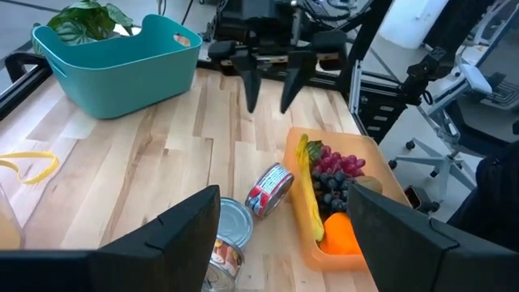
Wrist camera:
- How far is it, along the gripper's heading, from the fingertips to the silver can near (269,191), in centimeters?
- 23.6 centimeters
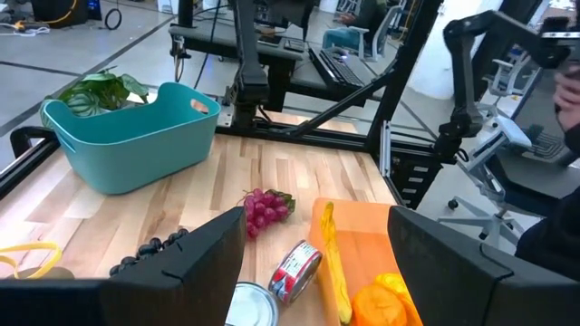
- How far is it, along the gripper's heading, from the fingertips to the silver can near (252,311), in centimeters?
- 18.1 centimeters
